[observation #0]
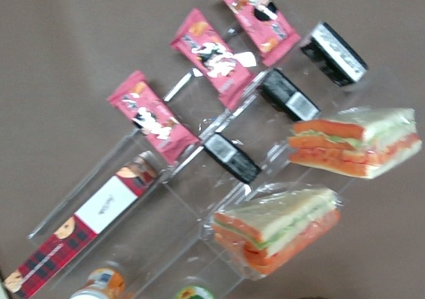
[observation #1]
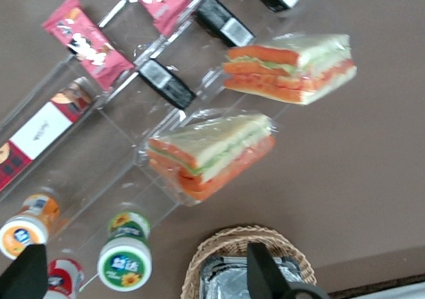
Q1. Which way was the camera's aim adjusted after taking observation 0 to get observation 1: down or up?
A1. down

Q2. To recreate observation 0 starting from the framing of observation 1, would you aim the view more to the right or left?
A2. left

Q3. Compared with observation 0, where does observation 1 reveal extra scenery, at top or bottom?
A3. bottom

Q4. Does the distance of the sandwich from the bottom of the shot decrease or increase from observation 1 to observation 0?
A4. decrease

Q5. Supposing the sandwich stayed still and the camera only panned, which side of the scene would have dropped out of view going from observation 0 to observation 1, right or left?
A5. left

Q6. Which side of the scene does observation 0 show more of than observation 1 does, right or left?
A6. left

